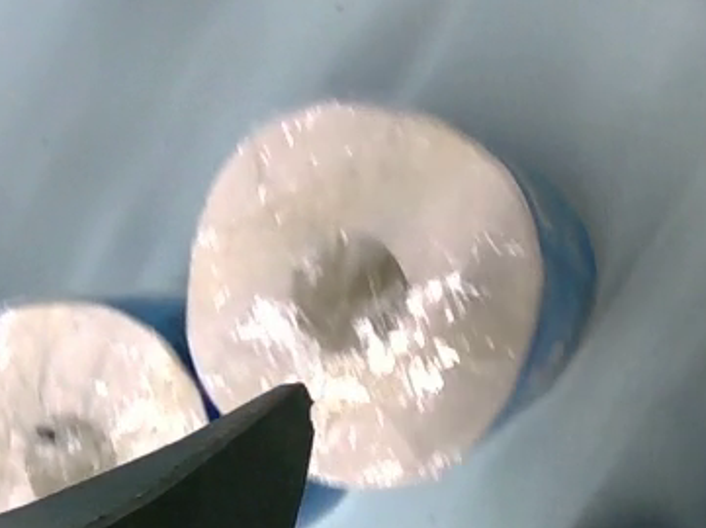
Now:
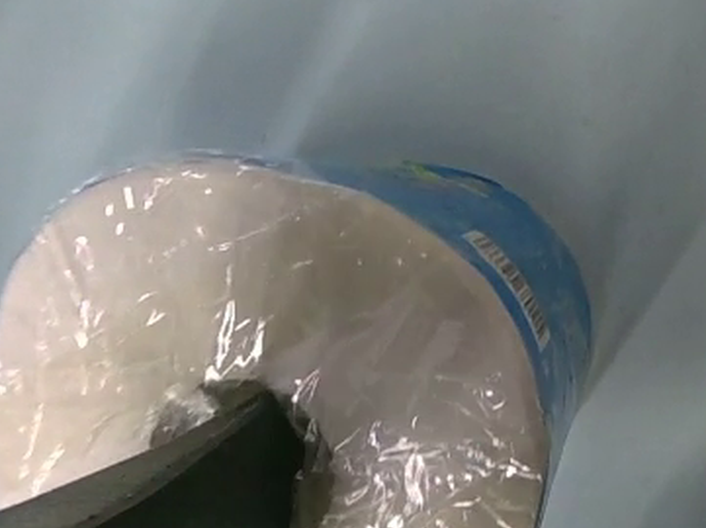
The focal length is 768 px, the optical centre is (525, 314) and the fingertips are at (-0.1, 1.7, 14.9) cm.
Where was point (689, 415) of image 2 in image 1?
[670, 346]
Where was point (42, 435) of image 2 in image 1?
[227, 274]
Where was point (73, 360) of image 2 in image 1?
[252, 226]
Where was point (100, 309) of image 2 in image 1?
[274, 193]
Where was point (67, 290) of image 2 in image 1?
[253, 181]
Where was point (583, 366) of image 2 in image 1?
[587, 303]
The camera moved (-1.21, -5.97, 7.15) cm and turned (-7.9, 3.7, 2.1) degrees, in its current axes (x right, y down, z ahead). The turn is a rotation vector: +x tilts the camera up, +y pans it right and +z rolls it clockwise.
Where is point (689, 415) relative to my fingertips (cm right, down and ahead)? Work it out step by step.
Same point in image 1: (670, 346)
Lens distortion: small
Corrected for the turn = (670, 346) rotated by (7.9, -3.7, -2.1) degrees = (619, 236)
Shift in y = 236 - 415 = -179 px
Pixels from centre = 236 - 314 = -78 px
Depth = (focal length × move down - pixels from centre × move ahead) / shift = (768 × (-5.97) - (-78) × 7.15) / (-179) = (-4584.96 - (-557.7)) / (-179) = -4027.26 / (-179) = 22.5 cm
Right of the camera = (x - centre x) × depth / focal length = (689 - 525) × 22.5 / 768 = 4.8 cm
Down from the camera = (y - centre y) × depth / focal length = (415 - 314) × 22.5 / 768 = 3.0 cm
From the fingertips = (right, down, depth) - fingertips = (4.8, 3.0, 22.5) - (-0.1, 1.7, 14.9) = (4.9, 1.3, 7.6) cm
If I closed now, would that point be between the fingertips? no
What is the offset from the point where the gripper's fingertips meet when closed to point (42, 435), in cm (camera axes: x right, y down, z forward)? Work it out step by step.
Same point in image 1: (227, 274)
Lens distortion: small
Corrected for the turn = (227, 274) rotated by (7.9, -3.7, -2.1) degrees = (160, 176)
Shift in y = 176 - 435 = -259 px
Pixels from centre = 176 - 314 = -138 px
Depth = (focal length × move down - pixels from centre × move ahead) / shift = (768 × (-5.97) - (-138) × 7.15) / (-259) = (-4584.96 - (-986.7)) / (-259) = -3598.26 / (-259) = 13.9 cm
Right of the camera ≈ -8.9 cm
Down from the camera ≈ 2.2 cm
From the fingertips = (right, down, depth) - fingertips = (-8.9, 2.2, 13.9) - (-0.1, 1.7, 14.9) = (-8.8, 0.5, -1.0) cm
If I closed now, would that point be between the fingertips? no
